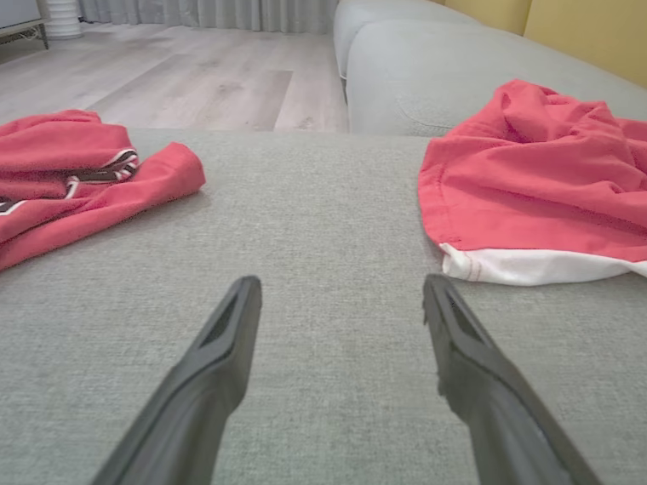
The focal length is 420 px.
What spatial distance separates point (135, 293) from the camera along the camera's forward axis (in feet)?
0.677

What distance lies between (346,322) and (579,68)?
0.914 metres

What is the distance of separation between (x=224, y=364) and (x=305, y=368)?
0.325ft

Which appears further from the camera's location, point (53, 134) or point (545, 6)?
point (545, 6)

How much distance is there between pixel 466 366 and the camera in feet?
0.256

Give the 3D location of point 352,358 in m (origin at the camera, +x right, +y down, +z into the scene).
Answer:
(0.013, 0.050, 0.176)

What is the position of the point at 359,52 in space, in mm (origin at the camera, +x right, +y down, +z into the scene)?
(110, -569, 1255)

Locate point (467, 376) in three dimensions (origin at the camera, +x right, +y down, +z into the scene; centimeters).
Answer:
(2.8, 2.6, 7.8)

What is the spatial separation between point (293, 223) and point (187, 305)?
3.36 inches

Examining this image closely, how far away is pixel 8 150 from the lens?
0.252 m

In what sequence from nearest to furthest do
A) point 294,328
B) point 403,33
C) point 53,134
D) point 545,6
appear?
point 294,328, point 53,134, point 403,33, point 545,6

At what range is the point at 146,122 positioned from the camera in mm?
1506

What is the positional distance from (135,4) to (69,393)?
156.77 inches

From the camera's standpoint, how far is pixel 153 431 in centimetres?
6.5

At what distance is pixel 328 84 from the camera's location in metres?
2.049

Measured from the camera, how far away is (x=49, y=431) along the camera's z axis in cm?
15.2

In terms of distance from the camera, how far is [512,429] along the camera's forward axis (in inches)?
2.55

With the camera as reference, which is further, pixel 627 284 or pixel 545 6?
pixel 545 6

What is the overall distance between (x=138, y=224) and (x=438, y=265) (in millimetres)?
178

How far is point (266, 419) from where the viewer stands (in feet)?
0.510

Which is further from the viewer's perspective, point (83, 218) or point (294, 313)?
point (83, 218)

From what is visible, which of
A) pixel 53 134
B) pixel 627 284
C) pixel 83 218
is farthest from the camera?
pixel 53 134

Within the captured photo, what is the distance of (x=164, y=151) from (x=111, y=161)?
33 millimetres
